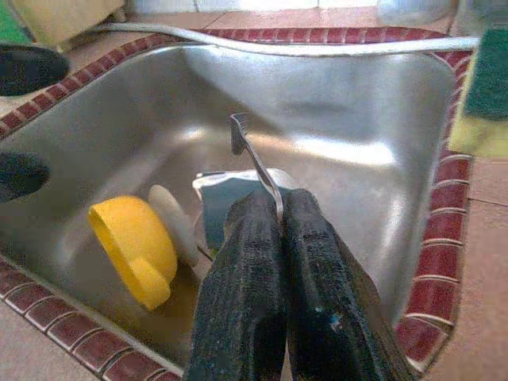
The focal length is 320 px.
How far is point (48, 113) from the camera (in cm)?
35.4
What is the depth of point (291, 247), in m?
0.072
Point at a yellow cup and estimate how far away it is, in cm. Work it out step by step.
Position in the image: (131, 233)
Endpoints: (111, 199), (168, 297)
Size in the image = sqrt((168 - 111)**2 + (297 - 199)**2) = 113 px
Actual size ~ 10.2 cm
Depth = focal length * actual size / size in the image = 320 * 10.2 / 113 = 28.9 cm
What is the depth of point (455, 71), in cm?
23.5
